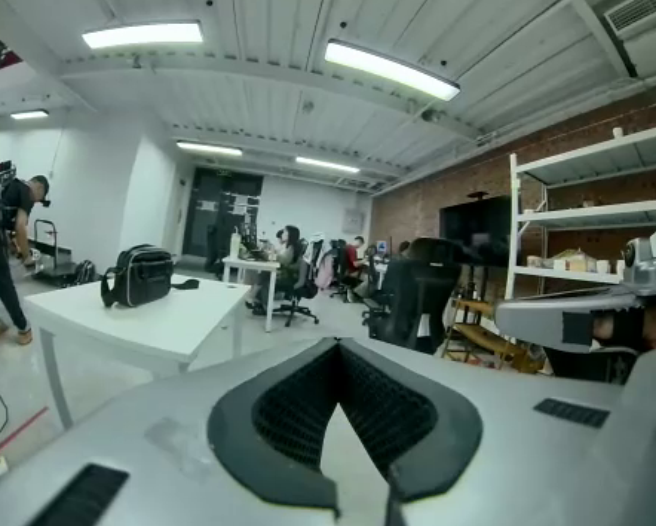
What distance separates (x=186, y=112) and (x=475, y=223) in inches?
166.93

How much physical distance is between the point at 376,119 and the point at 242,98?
179.7 centimetres

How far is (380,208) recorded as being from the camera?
512.8cm

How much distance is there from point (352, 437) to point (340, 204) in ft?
14.448

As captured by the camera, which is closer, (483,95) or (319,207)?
(483,95)

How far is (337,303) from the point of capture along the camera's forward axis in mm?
3837

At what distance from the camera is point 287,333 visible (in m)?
2.376

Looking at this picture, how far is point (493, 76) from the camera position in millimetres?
1361

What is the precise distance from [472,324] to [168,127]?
17.036 feet

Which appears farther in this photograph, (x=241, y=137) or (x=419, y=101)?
(x=241, y=137)

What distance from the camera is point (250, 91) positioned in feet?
7.136

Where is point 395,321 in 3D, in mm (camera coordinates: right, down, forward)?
(435, 388, 1425)

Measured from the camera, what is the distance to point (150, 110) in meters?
2.445

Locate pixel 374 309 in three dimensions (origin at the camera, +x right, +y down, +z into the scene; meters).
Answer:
(0.332, 0.338, 1.589)

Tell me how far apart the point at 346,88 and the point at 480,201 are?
1870 millimetres

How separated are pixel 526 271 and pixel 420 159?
2.987 metres

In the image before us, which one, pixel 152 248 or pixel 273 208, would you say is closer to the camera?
pixel 152 248

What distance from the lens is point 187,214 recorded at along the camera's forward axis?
4.430 meters

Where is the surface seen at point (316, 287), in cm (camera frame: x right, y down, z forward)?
(-13.3, 29.6, 270.1)

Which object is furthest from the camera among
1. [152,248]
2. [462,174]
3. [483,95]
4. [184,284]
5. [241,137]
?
[241,137]

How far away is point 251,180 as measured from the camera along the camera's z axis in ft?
15.025

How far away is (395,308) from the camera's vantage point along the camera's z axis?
4.666ft

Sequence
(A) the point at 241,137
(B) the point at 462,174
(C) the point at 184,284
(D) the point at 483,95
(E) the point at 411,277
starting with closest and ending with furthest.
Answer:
(C) the point at 184,284 → (E) the point at 411,277 → (D) the point at 483,95 → (B) the point at 462,174 → (A) the point at 241,137
